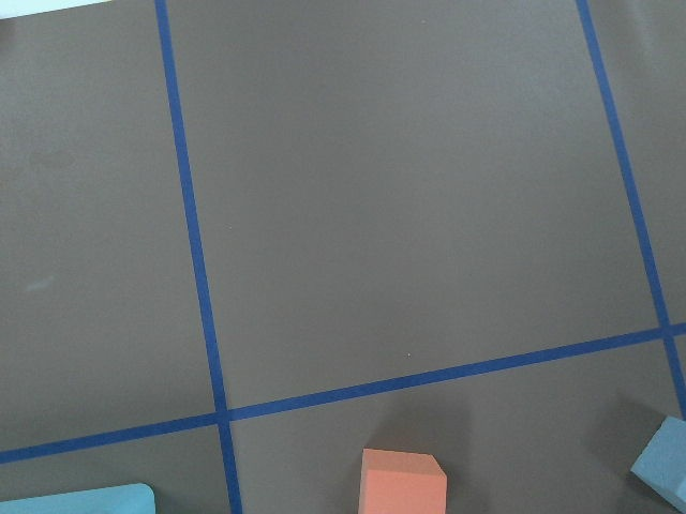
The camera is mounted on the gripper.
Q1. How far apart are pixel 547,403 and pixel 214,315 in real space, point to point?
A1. 30.1cm

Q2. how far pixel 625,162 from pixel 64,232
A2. 51.5cm

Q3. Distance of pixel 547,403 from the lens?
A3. 43.6cm

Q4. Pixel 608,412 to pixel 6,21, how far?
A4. 65.6cm

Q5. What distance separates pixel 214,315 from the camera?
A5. 43.7cm

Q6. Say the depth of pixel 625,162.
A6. 46.2cm

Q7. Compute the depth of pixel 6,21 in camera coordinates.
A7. 46.3cm

